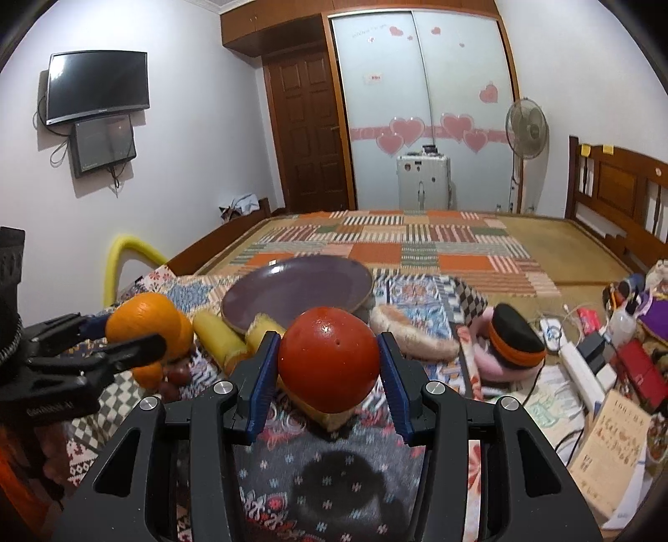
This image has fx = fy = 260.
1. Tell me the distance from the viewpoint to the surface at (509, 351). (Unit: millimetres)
315mm
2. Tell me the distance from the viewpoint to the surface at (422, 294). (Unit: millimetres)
313mm
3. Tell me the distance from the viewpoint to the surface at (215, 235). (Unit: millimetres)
1070mm
